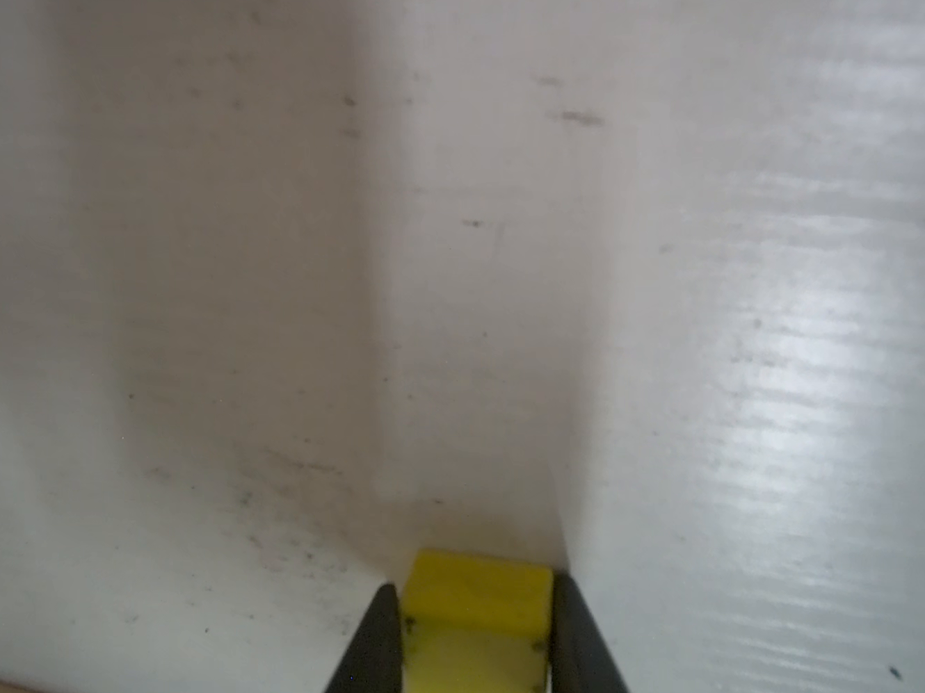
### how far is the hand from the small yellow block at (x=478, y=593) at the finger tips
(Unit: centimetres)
0.8 centimetres

